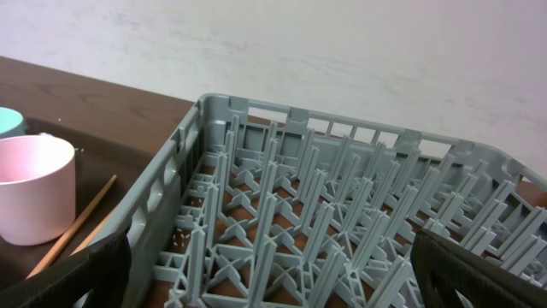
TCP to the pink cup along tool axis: 117 mm.
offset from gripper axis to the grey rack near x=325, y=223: Right: 51 mm, then down: 99 mm.
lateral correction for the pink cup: Left.
